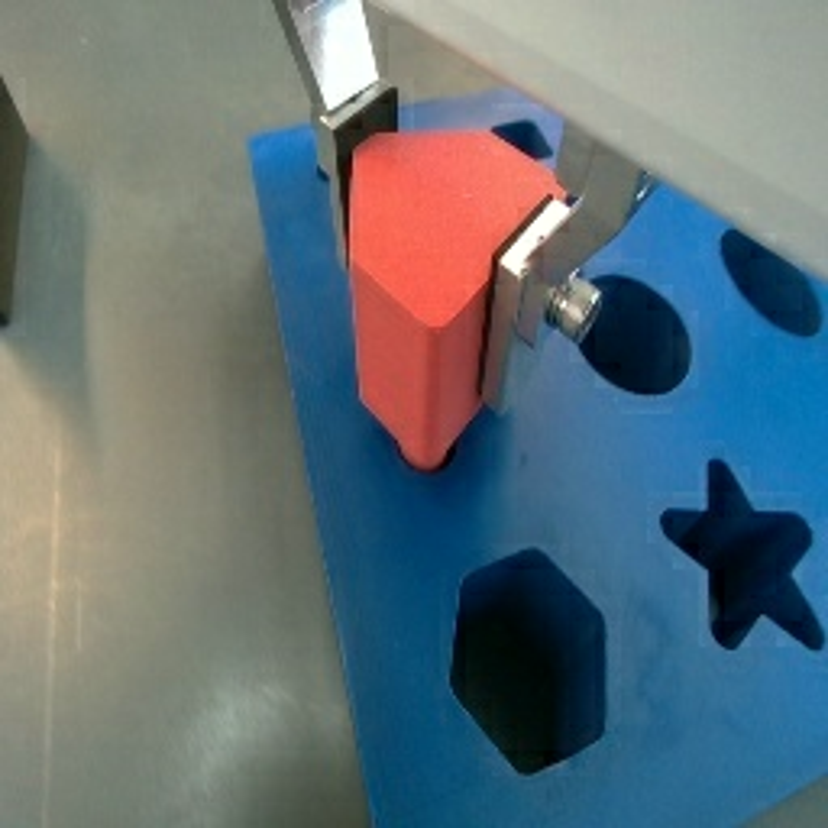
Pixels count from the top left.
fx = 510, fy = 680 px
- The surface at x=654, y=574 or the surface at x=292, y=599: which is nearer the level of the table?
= surface at x=292, y=599
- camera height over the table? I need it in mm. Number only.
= 179
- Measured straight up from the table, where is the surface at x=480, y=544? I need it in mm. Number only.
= 48
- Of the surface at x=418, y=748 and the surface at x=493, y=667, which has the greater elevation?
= surface at x=418, y=748
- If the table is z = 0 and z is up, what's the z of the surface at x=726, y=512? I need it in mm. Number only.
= 42
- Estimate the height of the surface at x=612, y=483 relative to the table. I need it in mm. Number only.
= 49
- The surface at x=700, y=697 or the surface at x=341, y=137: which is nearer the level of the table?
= surface at x=700, y=697
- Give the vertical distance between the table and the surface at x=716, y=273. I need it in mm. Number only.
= 49
